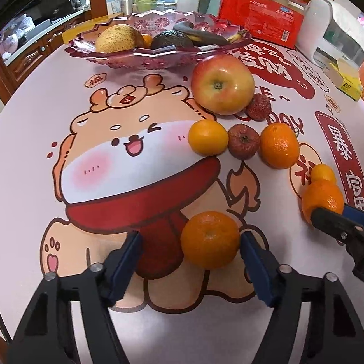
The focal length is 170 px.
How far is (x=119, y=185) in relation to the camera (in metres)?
0.143

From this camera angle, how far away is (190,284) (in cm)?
11.5

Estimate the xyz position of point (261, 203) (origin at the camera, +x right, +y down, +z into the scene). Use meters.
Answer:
(0.073, 0.020, 0.144)

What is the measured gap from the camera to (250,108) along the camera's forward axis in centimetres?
17.1

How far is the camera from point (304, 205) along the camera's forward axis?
0.429 ft

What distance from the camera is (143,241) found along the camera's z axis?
12.6 cm

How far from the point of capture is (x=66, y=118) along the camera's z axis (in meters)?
0.175

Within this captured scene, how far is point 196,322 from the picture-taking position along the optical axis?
0.333 ft

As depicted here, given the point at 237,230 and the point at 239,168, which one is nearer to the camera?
the point at 237,230

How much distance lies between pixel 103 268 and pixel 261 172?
154 millimetres

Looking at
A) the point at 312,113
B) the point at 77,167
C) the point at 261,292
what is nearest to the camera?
the point at 261,292

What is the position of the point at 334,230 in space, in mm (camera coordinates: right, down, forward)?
(119, 36, 91)

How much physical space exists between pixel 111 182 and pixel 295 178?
18.5 centimetres

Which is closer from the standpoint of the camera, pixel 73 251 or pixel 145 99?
pixel 73 251

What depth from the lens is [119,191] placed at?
0.141 metres

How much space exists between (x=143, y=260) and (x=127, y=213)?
0.040 meters

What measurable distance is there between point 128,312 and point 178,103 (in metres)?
0.215
